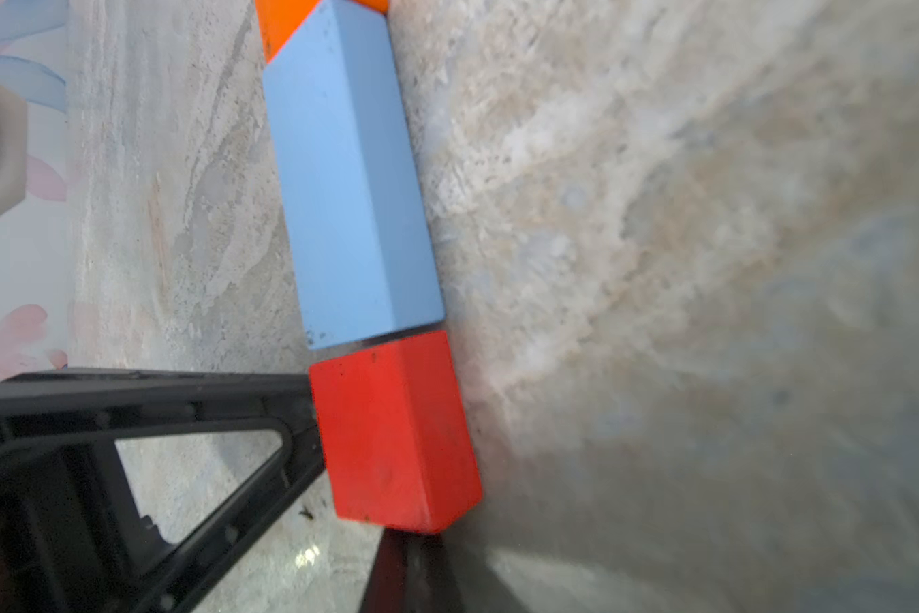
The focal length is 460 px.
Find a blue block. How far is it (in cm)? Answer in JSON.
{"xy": [352, 198], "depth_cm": 8.4}
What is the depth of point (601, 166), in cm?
6.7
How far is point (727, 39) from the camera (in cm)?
5.6
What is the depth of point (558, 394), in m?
0.074
